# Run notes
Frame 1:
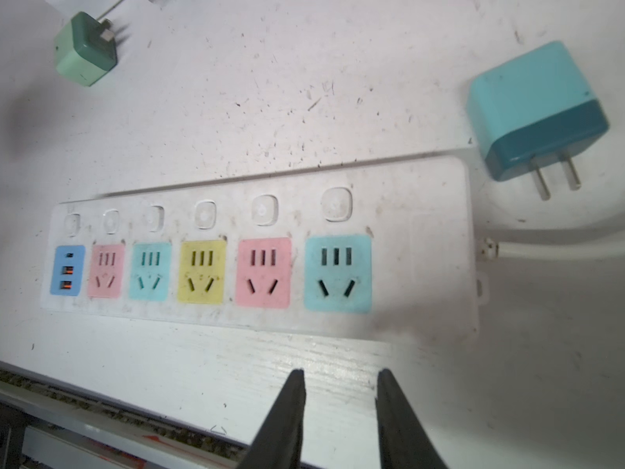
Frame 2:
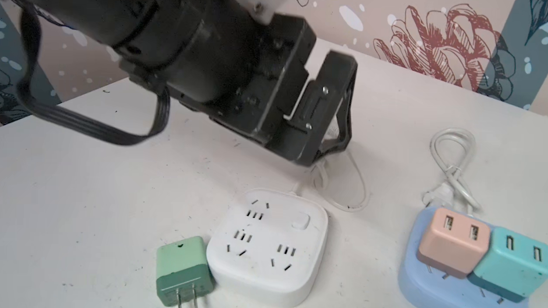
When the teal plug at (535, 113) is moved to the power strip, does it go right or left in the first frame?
left
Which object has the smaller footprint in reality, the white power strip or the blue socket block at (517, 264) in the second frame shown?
the blue socket block
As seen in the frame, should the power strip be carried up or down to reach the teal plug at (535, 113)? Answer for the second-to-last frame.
up
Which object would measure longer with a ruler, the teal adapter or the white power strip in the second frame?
the white power strip
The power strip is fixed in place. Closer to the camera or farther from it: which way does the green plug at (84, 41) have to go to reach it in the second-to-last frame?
closer
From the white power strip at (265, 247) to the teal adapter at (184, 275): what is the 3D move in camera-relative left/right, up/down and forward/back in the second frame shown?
6.6 cm left; 1.9 cm down; 1.4 cm back
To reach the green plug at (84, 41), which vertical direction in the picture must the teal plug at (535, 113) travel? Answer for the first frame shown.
up
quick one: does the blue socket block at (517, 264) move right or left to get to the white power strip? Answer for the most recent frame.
left
